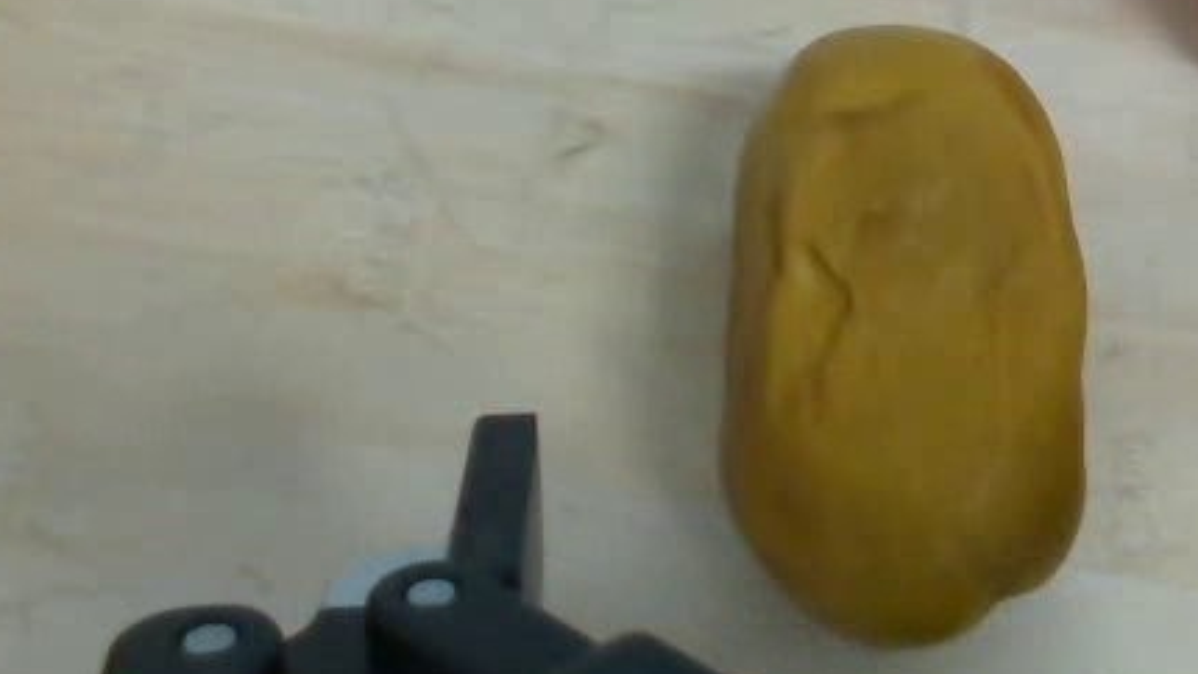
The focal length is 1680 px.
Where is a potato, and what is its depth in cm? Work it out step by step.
Location: (904, 324)
Endpoints: (901, 645), (910, 26)
Size in pixels = √((910 − 901)² + (645 − 26)²) = 619 px
Real size ≈ 9.3 cm
Distance from the camera = focal length × real size / size in pixels = 1680 × 9.3 / 619 = 25.2 cm
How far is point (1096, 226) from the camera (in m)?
0.296
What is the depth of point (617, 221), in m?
0.292
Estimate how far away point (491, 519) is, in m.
0.156
